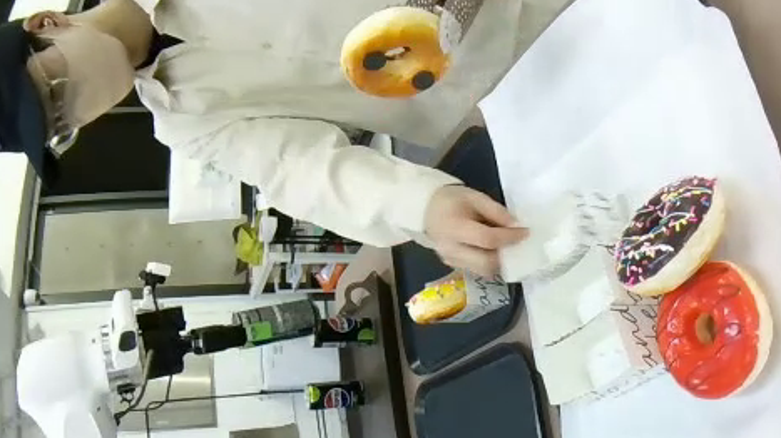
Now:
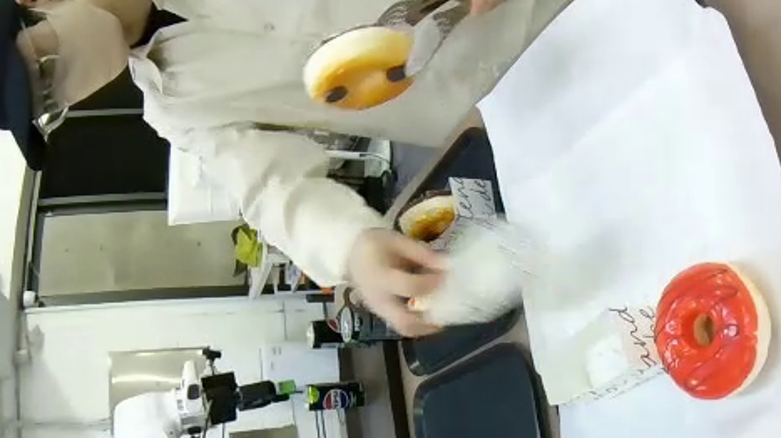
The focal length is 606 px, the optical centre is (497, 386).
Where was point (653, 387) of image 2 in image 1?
[654, 386]
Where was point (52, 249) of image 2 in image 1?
[53, 248]
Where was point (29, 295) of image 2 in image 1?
[30, 293]
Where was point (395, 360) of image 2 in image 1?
[396, 359]
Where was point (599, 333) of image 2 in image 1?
[600, 333]
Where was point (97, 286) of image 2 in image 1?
[98, 285]
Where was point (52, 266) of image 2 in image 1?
[53, 265]
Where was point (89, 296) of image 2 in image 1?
[90, 295]
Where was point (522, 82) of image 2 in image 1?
[524, 81]
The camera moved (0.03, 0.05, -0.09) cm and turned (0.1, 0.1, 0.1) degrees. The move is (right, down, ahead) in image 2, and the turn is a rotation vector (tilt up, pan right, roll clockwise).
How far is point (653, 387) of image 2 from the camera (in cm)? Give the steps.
Same point in image 1: (654, 386)
Lens distortion: small
Corrected for the turn = (654, 386) rotated by (-0.1, -0.1, -0.1) degrees = (653, 387)
Shift in x = 653 - 653 = 0 px, too small to triangulate
Depth ~ 46.2 cm
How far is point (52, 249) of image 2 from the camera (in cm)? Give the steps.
Same point in image 1: (53, 248)
Lens distortion: too large to triangulate
Depth ~ 402.6 cm
